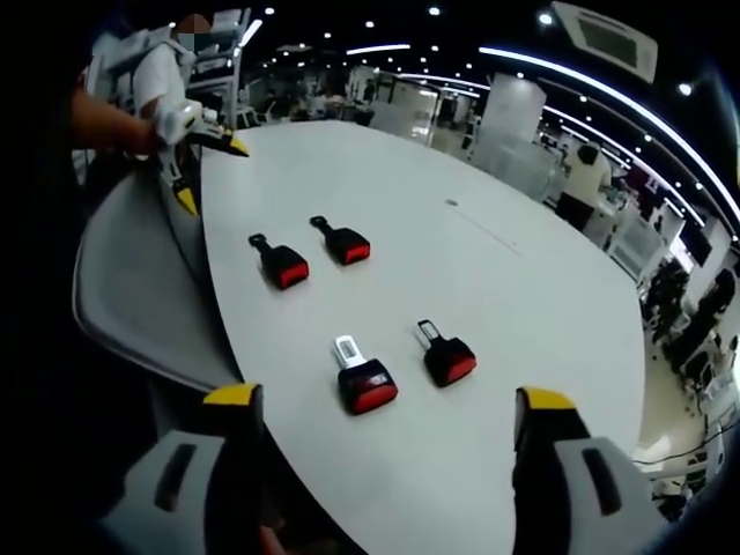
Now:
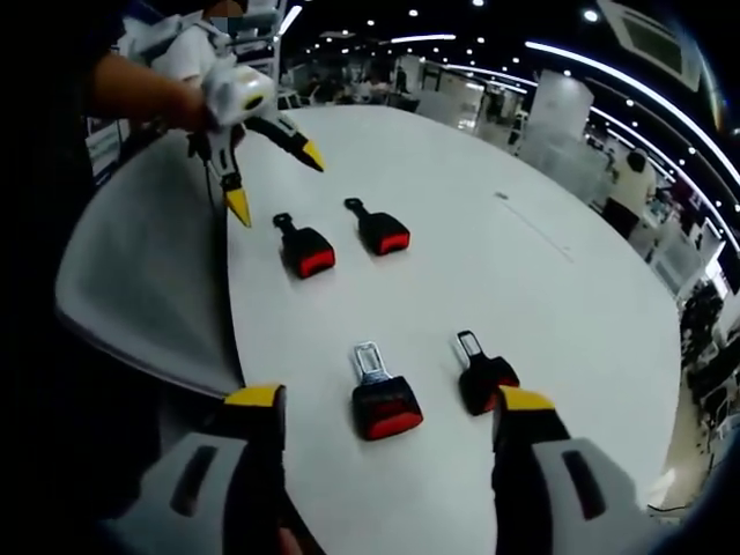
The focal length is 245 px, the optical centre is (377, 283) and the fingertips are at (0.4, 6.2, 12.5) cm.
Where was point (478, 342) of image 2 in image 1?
[435, 328]
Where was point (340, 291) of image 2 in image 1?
[315, 298]
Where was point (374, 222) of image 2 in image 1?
[338, 237]
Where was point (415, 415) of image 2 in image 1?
[392, 389]
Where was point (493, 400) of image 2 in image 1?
[454, 374]
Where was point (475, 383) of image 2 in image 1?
[437, 360]
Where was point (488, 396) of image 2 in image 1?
[449, 369]
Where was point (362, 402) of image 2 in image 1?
[347, 382]
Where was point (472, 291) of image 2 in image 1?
[427, 288]
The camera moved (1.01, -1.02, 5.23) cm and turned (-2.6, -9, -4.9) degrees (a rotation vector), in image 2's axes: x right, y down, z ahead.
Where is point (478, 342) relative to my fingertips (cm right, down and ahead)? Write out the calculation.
In image 1: (435, 328)
Lens distortion: too large to triangulate
Depth ≈ 23.5 cm
Right of the camera ≈ 10.5 cm
Down from the camera ≈ 6.2 cm
Offset = (right, down, depth) - fingertips = (10.5, 6.2, 23.5) - (0.4, 6.2, 12.5) = (10.1, 0.0, 11.0) cm
Between the fingers? no
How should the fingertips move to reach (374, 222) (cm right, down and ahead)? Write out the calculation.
In image 1: (338, 237)
Lens distortion: small
With the camera's turn undone = (338, 237) rotated by (2.6, 9, 4.9) degrees = (381, 224)
Shift in x = 381 - 374 = 7 px, too small to triangulate
Depth ≈ 33.1 cm
Right of the camera ≈ -0.4 cm
Down from the camera ≈ -8.4 cm
Offset = (right, down, depth) - fingertips = (-0.4, -8.4, 33.1) - (0.4, 6.2, 12.5) = (-0.8, -14.6, 20.6) cm
Between the fingers? no
